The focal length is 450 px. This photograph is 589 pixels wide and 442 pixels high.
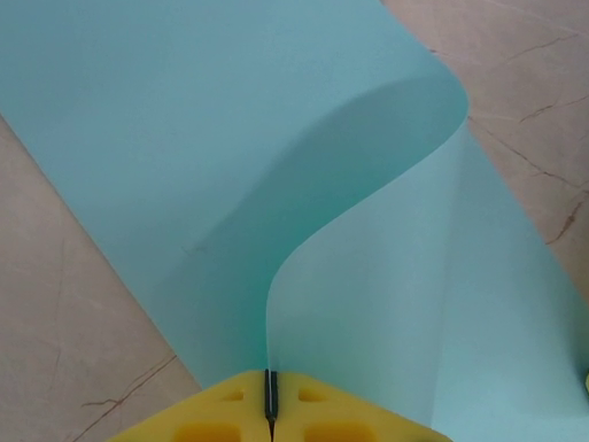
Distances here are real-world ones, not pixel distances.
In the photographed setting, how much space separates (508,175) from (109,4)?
111 millimetres

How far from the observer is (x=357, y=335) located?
0.320ft

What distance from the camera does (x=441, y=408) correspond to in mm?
114

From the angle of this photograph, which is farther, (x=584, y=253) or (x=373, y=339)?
(x=584, y=253)

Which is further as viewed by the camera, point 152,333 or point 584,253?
point 584,253

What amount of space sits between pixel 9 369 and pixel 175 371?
0.117ft

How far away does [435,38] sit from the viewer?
0.405 ft

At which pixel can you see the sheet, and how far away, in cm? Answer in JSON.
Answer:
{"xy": [138, 111], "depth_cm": 10.4}

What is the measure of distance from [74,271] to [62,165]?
0.024 m

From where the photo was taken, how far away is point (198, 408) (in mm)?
73

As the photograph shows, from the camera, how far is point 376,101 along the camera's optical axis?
0.386ft

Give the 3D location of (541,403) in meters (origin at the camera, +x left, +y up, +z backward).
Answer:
(-0.065, -0.048, -0.121)

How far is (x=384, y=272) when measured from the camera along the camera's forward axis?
9.9cm

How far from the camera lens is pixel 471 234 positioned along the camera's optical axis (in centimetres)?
12.1

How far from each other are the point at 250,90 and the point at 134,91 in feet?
0.091

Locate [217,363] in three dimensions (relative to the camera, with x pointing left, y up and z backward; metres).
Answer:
(0.018, -0.033, -0.104)

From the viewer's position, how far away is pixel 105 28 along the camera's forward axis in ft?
0.342
